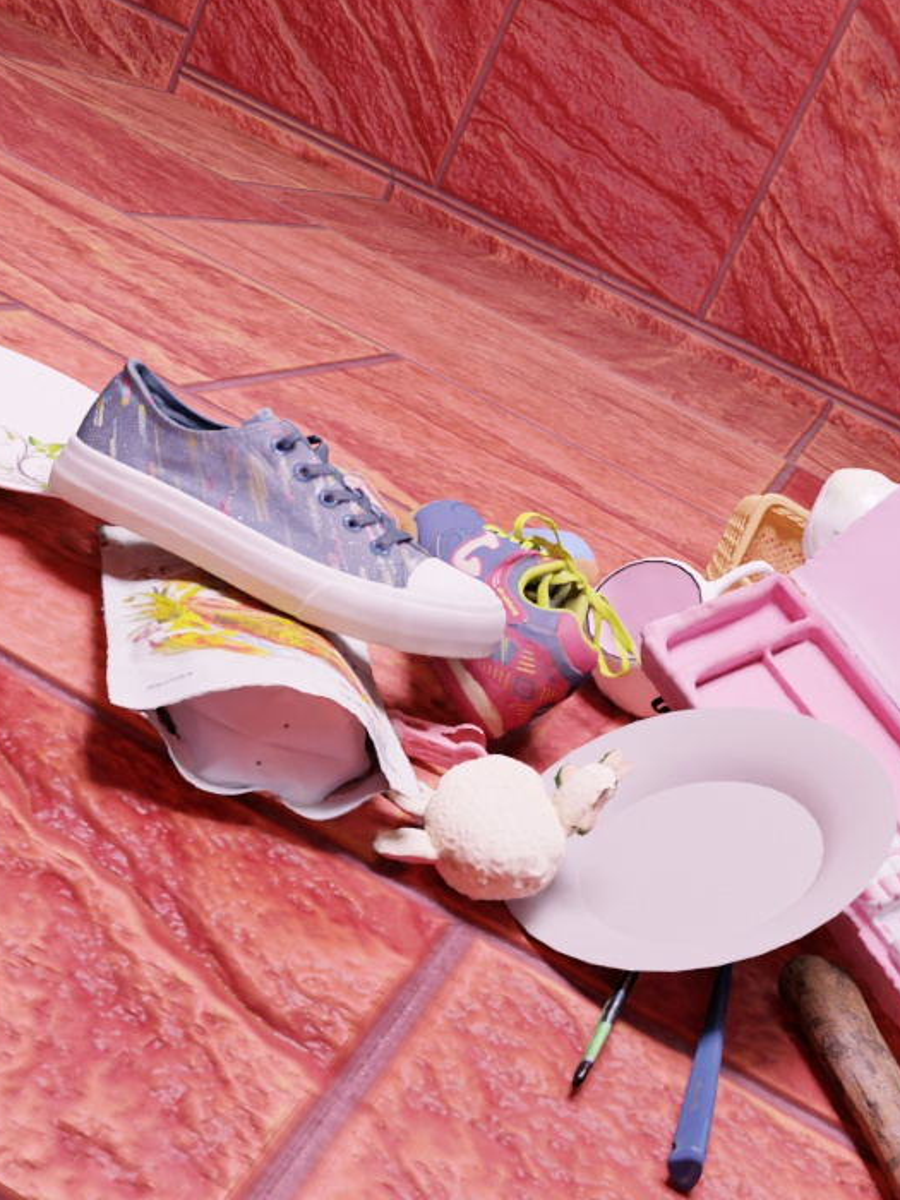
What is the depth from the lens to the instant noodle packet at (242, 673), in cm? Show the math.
Opposite edges: (105, 631), (420, 784)
True span across the line of sight ≈ 16.3 cm
Span in the image = √((420 − 105)² + (784 − 631)²) = 350 px
Focal length ≈ 1570 px
Depth = focal length × true span ÷ span in the image = 1570 × 16.3 ÷ 350 = 73.1 cm
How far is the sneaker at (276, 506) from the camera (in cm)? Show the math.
Opposite edges: (83, 417), (505, 630)
True span across the line of sight ≈ 22.6 cm
Span in the image = √((505 − 83)² + (630 − 417)²) = 473 px
Depth = focal length × true span ÷ span in the image = 1570 × 22.6 ÷ 473 = 75.0 cm
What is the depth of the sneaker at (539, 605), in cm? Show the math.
Opposite edges: (428, 503), (534, 720)
True span across the line of sight ≈ 13.6 cm
Span in the image = √((534 − 428)² + (720 − 503)²) = 242 px
Depth = focal length × true span ÷ span in the image = 1570 × 13.6 ÷ 242 = 88.2 cm
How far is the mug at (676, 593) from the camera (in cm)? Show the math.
Opposite edges: (755, 560), (635, 717)
True span across the line of sight ≈ 11.8 cm
Span in the image = √((755 − 635)² + (717 − 560)²) = 198 px
Depth = focal length × true span ÷ span in the image = 1570 × 11.8 ÷ 198 = 93.6 cm
